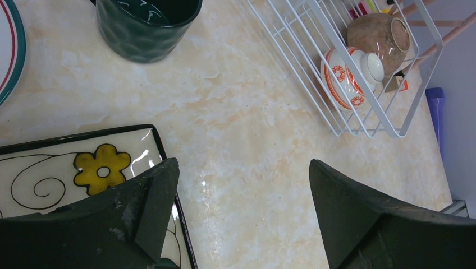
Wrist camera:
Which way, right or left, would I slide the gripper in a photo edit to move it toward the teal mug at <144, 25>?
A) right
B) left
B) left
If a hook dragged the plate at <111, 154> horizontally until it reached the nearer side edge of the picture, would it move left or right?
A) right
B) left
B) left
Which gripper side, left or right, should face the teal mug at <144, 25> for a sideways push, as the camera sees it?
A) right
B) left
B) left
